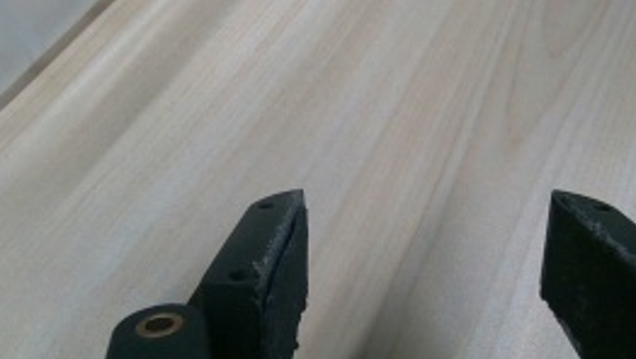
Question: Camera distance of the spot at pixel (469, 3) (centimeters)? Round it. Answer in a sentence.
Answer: Measured from the camera, the spot at pixel (469, 3) is 18 cm away.

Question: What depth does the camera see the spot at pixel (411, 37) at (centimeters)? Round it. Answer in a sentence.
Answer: The spot at pixel (411, 37) is at a depth of 17 cm.

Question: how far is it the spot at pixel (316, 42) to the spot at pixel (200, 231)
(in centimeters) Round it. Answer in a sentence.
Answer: The vector from the spot at pixel (316, 42) to the spot at pixel (200, 231) has a length of 7 cm.

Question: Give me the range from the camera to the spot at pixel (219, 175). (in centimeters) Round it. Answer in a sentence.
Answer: The spot at pixel (219, 175) lies at roughly 14 cm from the camera.

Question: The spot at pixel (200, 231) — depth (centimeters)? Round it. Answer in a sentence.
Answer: The range from the camera to the spot at pixel (200, 231) is 14 cm.

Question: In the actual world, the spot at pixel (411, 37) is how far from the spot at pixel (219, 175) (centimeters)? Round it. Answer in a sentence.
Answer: distance from the spot at pixel (411, 37) to the spot at pixel (219, 175) is roughly 8 cm

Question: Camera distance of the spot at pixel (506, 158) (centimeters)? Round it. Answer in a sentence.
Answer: Relative to the camera, the spot at pixel (506, 158) sits at a depth of 15 cm.

